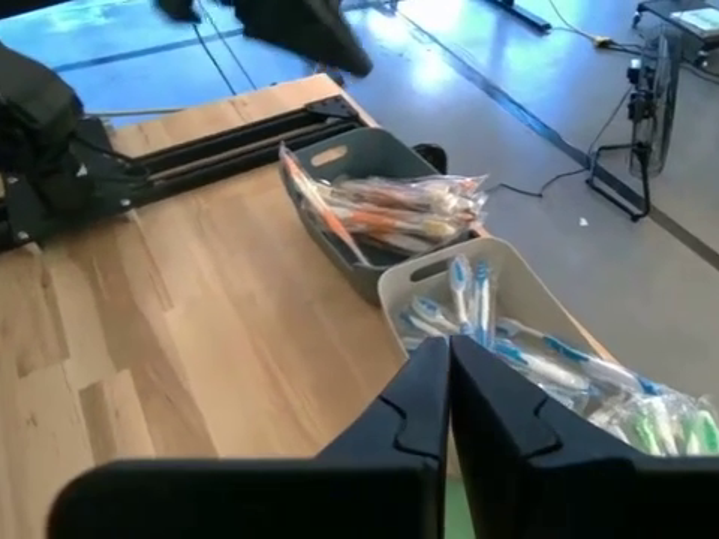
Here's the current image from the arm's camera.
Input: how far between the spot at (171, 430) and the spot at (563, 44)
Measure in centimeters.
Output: ~303 centimeters
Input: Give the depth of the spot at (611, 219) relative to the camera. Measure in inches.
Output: The spot at (611, 219) sits about 70 inches away.
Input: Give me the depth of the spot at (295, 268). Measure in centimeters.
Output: Somewhere near 55 centimeters.
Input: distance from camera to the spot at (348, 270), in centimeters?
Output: The spot at (348, 270) sits about 49 centimeters away.
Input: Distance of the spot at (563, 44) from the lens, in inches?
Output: About 107 inches from the camera.
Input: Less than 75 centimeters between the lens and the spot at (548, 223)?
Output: No
